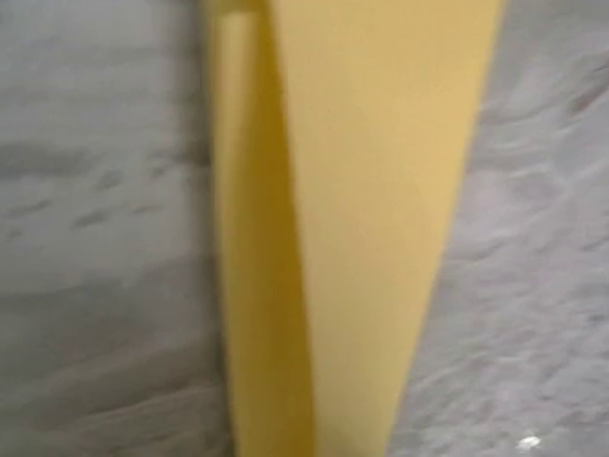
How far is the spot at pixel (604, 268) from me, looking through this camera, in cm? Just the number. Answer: 12.8
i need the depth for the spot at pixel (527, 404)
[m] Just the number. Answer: 0.121
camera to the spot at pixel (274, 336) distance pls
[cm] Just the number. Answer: 8.7
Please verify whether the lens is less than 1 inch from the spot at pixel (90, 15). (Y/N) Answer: N.
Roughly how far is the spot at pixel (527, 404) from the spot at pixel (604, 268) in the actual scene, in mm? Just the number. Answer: 30
